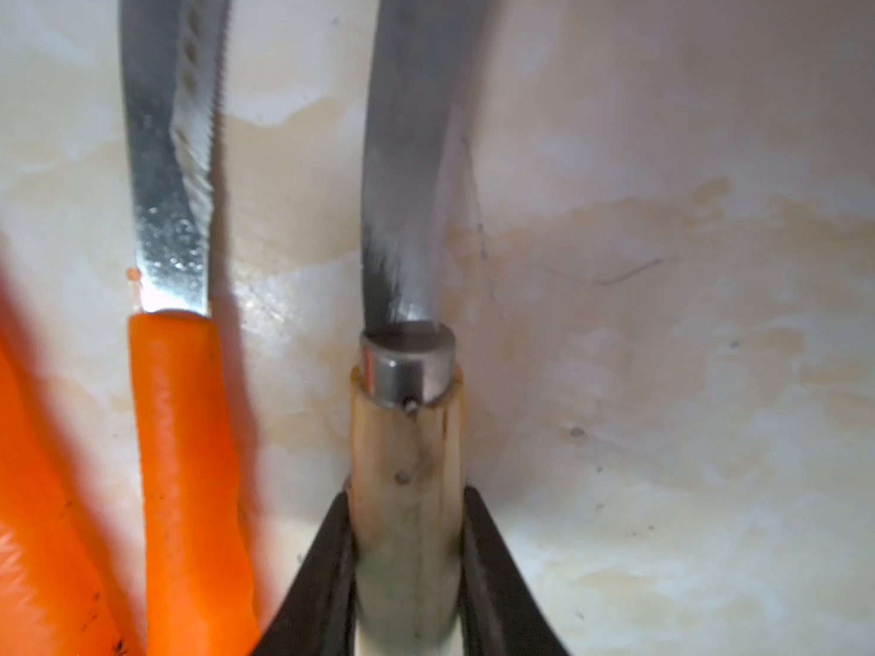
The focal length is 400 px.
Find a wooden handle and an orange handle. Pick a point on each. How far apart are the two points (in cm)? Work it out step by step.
Wooden handle: at (409, 477), depth ≈ 7.1 cm
Orange handle: at (200, 578), depth ≈ 8.8 cm
Offset in the image plane ≈ 5.4 cm
Depth offset = 8.8 - 7.1 = 1.7 cm
Distance = √(offset in the image plane² + depth offset²) = √(5.4² + 1.7²) = 5.7 cm
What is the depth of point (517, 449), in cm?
9.0
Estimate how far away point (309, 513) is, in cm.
9.6
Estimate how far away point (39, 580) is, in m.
0.088
